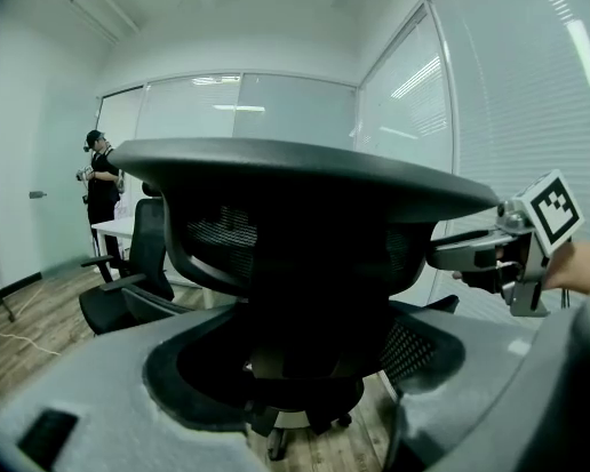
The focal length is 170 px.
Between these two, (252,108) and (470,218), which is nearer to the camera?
(470,218)

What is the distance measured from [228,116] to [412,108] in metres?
1.643

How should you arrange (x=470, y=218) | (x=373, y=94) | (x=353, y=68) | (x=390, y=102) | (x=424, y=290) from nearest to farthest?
1. (x=470, y=218)
2. (x=424, y=290)
3. (x=390, y=102)
4. (x=373, y=94)
5. (x=353, y=68)

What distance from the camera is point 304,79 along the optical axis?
141.3 centimetres

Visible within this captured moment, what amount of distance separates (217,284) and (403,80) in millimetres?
1421

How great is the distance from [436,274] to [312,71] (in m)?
2.117

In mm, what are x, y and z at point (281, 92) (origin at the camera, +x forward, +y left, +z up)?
(1443, 167, 1478)

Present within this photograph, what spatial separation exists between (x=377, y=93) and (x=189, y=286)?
2.798m

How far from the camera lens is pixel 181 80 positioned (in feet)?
4.341

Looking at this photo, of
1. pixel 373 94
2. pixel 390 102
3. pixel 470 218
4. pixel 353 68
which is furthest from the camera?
pixel 353 68

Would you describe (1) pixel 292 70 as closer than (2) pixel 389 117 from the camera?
No

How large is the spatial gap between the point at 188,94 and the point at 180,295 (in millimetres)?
2194

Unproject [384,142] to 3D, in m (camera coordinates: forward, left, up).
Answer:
(1.051, -0.650, 0.683)

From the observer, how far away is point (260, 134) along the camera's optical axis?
1.546 m

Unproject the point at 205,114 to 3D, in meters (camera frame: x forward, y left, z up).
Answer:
(1.459, 0.964, 1.231)

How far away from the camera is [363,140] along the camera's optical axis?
4.605ft

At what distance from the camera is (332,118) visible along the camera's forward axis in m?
1.534

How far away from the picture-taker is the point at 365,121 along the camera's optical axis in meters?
1.334

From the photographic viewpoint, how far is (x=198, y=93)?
1387 mm

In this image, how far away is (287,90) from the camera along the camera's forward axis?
1442 millimetres

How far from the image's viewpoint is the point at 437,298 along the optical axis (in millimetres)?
622

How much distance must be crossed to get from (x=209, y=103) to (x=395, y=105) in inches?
69.13

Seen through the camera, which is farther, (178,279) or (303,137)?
(178,279)
